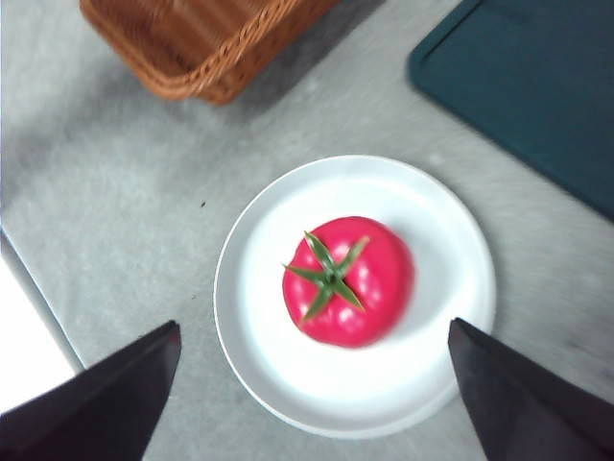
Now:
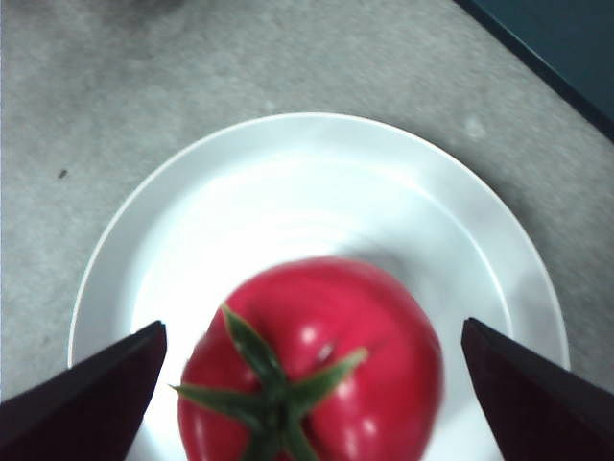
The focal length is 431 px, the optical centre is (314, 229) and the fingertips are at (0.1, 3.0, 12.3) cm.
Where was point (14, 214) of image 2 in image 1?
[175, 228]
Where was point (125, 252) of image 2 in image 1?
[242, 239]
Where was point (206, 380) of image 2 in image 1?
[300, 267]
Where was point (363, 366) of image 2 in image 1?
[367, 246]
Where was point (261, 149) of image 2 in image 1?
[316, 178]
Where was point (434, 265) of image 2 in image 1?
[418, 232]
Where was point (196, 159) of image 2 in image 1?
[281, 186]
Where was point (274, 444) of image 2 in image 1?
[330, 290]
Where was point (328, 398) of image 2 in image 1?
[352, 266]
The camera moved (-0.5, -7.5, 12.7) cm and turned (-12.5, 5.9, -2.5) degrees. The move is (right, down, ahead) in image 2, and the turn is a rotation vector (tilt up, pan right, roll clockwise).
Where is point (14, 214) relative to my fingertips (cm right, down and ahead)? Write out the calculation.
Same point in image 1: (175, 228)
Lens distortion: small
With the camera's turn undone = (175, 228) rotated by (12.5, -5.9, 2.5) degrees = (122, 123)
Parallax in x = 122 - 14 = 108 px
Pixels from centre = 122 - 314 = -192 px
Depth = (focal length * move right - pixels from centre * move ahead) / parallax = (431 * (-0.5) - (-192) * 12.7) / 108 = (-215.5 - (-2438.4)) / 108 = 2222.9 / 108 = 20.6 cm
Right of the camera = (x - centre x) * depth / focal length = (14 - 314) * 20.6 / 431 = -14.3 cm
Down from the camera = (y - centre y) * depth / focal length = (214 - 229) * 20.6 / 431 = -0.7 cm
Offset = (right, down, depth) - fingertips = (-14.3, -0.7, 20.6) - (0.1, 3.0, 12.3) = (-14.4, -3.7, 8.3) cm
Between the fingers? no
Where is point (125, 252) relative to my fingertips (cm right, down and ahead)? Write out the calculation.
Same point in image 1: (242, 239)
Lens distortion: small
With the camera's turn undone = (242, 239) rotated by (12.5, -5.9, 2.5) degrees = (195, 139)
Parallax in y = 139 - 252 = -113 px
Pixels from centre = 139 - 229 = -90 px
Depth = (focal length * move down - pixels from centre * move ahead) / parallax = (431 * (-7.5) - (-90) * 12.7) / (-113) = (-3232.5 - (-1143)) / (-113) = -2089.5 / (-113) = 18.5 cm
Right of the camera = (x - centre x) * depth / focal length = (125 - 314) * 18.5 / 431 = -8.1 cm
Down from the camera = (y - centre y) * depth / focal length = (252 - 229) * 18.5 / 431 = 1.0 cm
Offset = (right, down, depth) - fingertips = (-8.1, 1.0, 18.5) - (0.1, 3.0, 12.3) = (-8.2, -2.0, 6.2) cm
Between the fingers? no
